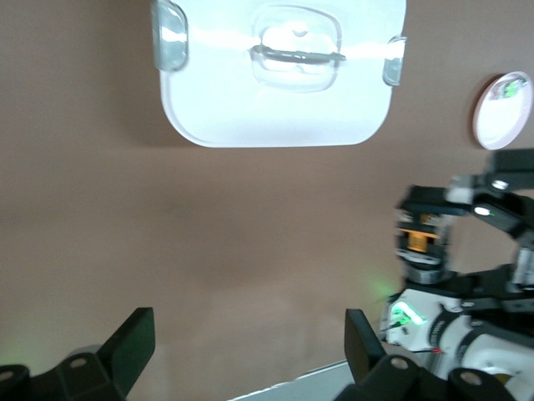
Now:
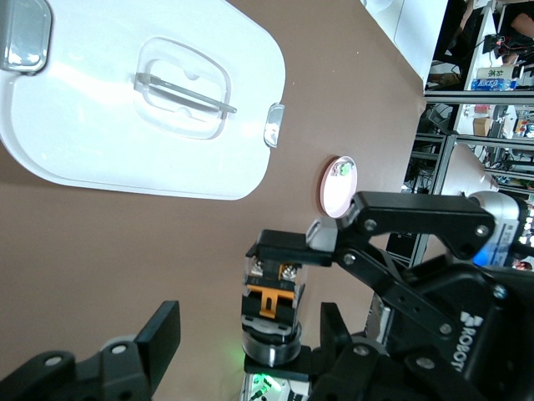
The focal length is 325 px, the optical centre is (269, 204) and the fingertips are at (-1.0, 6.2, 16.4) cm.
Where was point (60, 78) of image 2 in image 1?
[198, 66]
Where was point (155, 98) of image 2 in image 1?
[271, 63]
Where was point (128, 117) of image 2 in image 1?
[251, 85]
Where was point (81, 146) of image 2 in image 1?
[219, 116]
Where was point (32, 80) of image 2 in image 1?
[181, 74]
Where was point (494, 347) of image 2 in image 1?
out of view
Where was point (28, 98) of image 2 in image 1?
[181, 88]
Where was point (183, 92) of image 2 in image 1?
[292, 53]
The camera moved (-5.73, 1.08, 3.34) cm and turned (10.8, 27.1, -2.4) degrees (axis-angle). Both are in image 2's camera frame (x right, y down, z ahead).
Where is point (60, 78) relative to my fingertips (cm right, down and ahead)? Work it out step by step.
Match in image 1: (198, 66)
Lens distortion: small
Corrected for the turn = (198, 66) rotated by (-10.8, -27.1, 2.4) degrees = (21, 104)
Disparity in x = 21 − 60 = -39 px
Pixels from centre = 21 − 269 = -248 px
Depth = (focal length × move right − pixels from centre × move ahead) / disparity = (325 × (-5.73) − (-248) × 3.34) / (-39) = (-1862.25 − (-828.32)) / (-39) = -1033.93 / (-39) = 26.5 cm
Right of the camera ≈ -17.3 cm
Down from the camera ≈ -10.4 cm
Offset = (right, down, depth) − fingertips = (-17.3, -10.4, 26.5) − (-1.0, 6.2, 16.4) = (-16.3, -16.6, 10.1) cm
If I closed now, would that point be between the fingertips? no
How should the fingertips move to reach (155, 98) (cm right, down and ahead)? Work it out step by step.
Match in image 1: (271, 63)
Lens distortion: small
Corrected for the turn = (271, 63) rotated by (-10.8, -27.1, 2.4) degrees = (116, 118)
Disparity in x = 116 − 155 = -39 px
Pixels from centre = 116 − 269 = -153 px
Depth = (focal length × move right − pixels from centre × move ahead) / disparity = (325 × (-5.73) − (-153) × 3.34) / (-39) = (-1862.25 − (-511.02)) / (-39) = -1351.23 / (-39) = 34.6 cm
Right of the camera = (x − centre x) × depth / focal length = (155 − 269) × 34.6 / 325 = -12.1 cm
Down from the camera = (y − centre y) × depth / focal length = (98 − 204) × 34.6 / 325 = -11.3 cm
Offset = (right, down, depth) − fingertips = (-12.1, -11.3, 34.6) − (-1.0, 6.2, 16.4) = (-11.1, -17.5, 18.2) cm
If I closed now, would that point be between the fingertips? no
